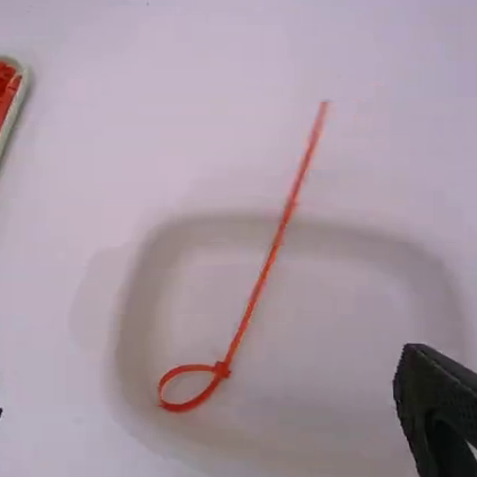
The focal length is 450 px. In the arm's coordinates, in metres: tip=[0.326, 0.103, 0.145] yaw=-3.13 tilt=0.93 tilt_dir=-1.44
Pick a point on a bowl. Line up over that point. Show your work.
Bowl: pixel (362, 320)
Spot straight below the gripper: (249, 409)
Error right in the image ≈ 0.070 m
Error up in the image ≈ 0.047 m
Image right, in the arm's axes = (cos(yaw), sin(yaw)) = (cos(-3.13), sin(-3.13)) = (-1.000, -0.012)
Image up, in the arm's axes = (-sin(yaw), cos(yaw)) = (0.012, -1.000)
Move = error right × image right + error up × image up = 0.070 × (-1.000, -0.012) + 0.047 × (0.012, -1.000) = (-0.069, -0.048) m
Target = tip + move = (0.326, 0.103) + (-0.069, -0.048) = (0.257, 0.055) m
Distance to move = √((-0.069)² + (-0.048)²) = 0.084 m
Already lined up (within 0.02 m)? 0.084 ≥ 0.02, so no
